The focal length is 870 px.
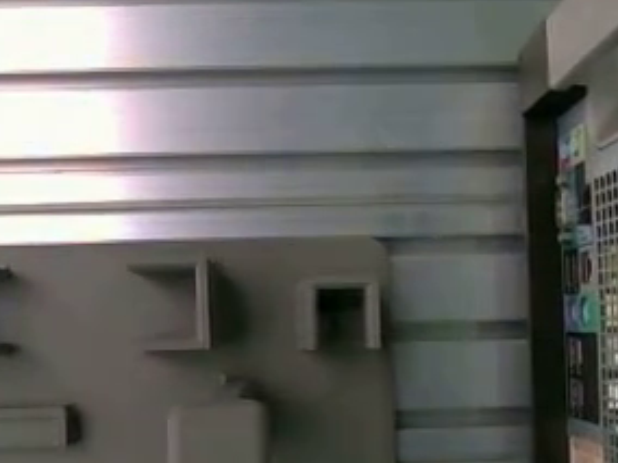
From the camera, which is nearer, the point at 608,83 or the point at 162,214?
the point at 608,83

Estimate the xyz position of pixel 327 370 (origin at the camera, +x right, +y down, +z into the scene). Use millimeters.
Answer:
(8, 63, 386)

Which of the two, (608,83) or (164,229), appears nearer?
(608,83)

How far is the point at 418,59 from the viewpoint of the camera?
0.408m

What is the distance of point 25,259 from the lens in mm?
388

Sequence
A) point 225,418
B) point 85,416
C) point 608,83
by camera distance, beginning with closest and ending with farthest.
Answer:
point 225,418, point 608,83, point 85,416

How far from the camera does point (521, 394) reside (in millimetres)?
393

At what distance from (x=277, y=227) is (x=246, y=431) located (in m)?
0.164

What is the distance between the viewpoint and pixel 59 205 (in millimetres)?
396

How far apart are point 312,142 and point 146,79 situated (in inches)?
3.23

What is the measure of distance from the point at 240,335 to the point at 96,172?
0.100 metres

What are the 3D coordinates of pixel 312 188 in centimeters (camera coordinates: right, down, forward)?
(0.1, -2.0, 40.1)

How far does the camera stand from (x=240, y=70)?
406 millimetres

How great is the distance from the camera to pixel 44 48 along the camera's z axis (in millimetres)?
404

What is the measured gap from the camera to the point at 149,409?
1.249 feet

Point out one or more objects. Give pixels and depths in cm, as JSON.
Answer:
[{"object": "slatted metal worktop", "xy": [146, 42], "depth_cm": 40.5}]

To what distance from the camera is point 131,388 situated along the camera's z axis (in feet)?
1.252

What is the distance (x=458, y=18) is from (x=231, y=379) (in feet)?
0.647
